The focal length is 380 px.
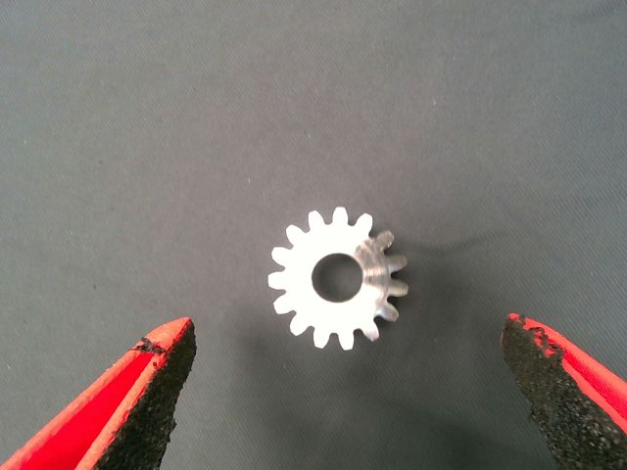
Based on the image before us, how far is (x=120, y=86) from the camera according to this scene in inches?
5.97

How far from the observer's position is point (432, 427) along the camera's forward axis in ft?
0.435

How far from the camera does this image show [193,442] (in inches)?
5.48

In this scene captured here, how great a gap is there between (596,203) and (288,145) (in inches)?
4.48

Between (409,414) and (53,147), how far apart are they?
0.173 metres

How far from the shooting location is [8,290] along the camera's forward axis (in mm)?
147

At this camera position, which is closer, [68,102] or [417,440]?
[417,440]

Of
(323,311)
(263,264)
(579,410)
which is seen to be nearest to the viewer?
(579,410)

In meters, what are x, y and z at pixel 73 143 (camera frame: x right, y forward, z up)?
(-0.100, 0.151, 0.035)

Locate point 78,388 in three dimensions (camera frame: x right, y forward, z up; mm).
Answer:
(-93, 143, -61)

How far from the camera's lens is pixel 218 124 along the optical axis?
148 mm

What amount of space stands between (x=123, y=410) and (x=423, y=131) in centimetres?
12.6

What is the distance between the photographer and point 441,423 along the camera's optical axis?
13.2 centimetres

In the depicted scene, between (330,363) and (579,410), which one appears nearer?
(579,410)

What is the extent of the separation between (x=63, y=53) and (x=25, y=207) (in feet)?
0.215

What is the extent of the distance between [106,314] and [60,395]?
0.035 meters

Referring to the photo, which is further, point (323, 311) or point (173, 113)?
point (173, 113)

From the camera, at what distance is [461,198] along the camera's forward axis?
0.138 meters

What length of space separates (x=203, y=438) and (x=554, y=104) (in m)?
0.180

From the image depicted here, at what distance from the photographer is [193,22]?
5.96 inches

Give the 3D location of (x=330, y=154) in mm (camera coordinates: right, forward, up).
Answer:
(4, 143, 29)

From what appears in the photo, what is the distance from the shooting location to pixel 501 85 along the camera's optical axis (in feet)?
0.459

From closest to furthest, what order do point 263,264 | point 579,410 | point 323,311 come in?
point 579,410
point 323,311
point 263,264
